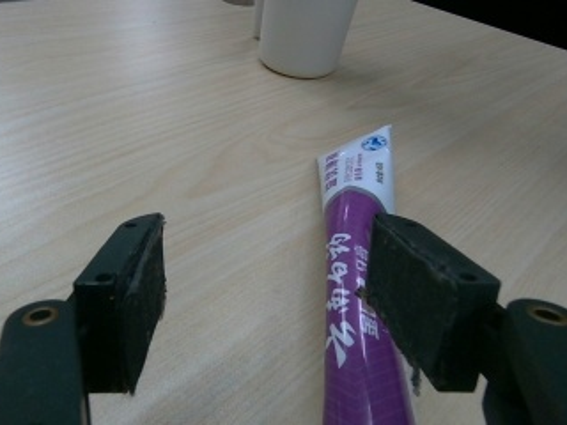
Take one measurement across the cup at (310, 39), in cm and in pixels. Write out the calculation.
Physical size ≈ 7.1 cm
Edge pixels: (257, 39), (344, 39)
Size in pixels = 344 − 257 = 87 px
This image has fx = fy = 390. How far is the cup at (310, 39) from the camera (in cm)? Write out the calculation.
Depth = focal length × physical size / size in pixels = 390 × 7.1 / 87 = 31.8 cm
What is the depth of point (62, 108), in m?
0.249
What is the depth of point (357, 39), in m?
0.408
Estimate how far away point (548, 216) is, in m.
0.219
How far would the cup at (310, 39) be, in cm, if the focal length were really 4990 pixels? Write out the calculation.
Depth = focal length × physical size / size in pixels = 4990 × 7.1 / 87 = 407.2 cm
